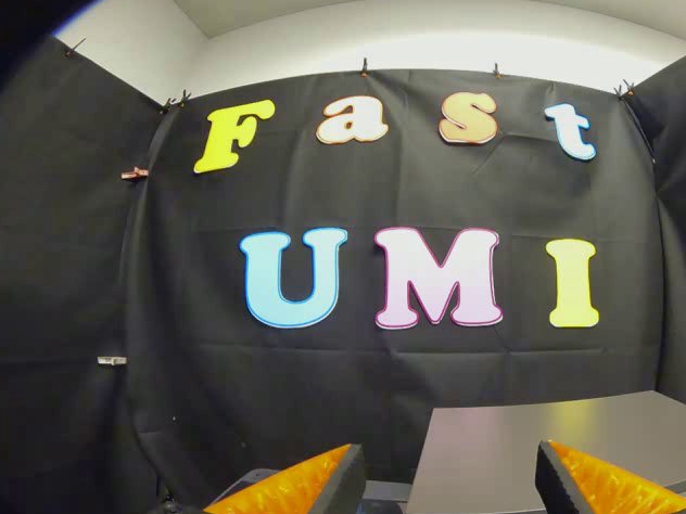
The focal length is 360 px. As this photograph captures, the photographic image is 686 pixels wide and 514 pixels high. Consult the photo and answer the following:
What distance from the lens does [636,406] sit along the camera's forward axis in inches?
12.77

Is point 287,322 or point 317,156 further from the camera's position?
point 317,156

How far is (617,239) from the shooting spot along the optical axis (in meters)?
0.836

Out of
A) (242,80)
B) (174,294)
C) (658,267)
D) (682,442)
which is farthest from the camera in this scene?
(242,80)

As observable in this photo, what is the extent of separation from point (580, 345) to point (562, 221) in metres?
0.432

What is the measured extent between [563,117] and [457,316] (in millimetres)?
879

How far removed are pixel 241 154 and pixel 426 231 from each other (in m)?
0.705

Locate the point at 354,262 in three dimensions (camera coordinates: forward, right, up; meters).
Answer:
(0.991, 0.031, -0.019)

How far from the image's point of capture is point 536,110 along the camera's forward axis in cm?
101.6

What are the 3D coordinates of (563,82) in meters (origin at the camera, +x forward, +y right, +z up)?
(1.023, 0.749, 0.822)

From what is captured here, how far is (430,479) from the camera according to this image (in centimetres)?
26.1

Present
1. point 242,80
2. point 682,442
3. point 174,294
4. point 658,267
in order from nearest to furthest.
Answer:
point 682,442 < point 658,267 < point 174,294 < point 242,80

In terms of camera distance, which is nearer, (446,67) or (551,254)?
(551,254)

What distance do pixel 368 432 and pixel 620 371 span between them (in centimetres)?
76.4

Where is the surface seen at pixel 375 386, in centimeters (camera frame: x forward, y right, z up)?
(89.0, 7.2, -39.3)

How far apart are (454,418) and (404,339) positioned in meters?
0.482

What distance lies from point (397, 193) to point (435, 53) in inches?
28.93

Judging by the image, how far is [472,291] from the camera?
3.003 feet

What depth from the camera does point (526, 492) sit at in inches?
7.98

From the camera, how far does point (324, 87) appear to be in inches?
46.62

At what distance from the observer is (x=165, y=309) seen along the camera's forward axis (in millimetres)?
1060

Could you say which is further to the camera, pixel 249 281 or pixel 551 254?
pixel 249 281

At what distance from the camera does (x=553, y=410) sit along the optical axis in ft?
1.278
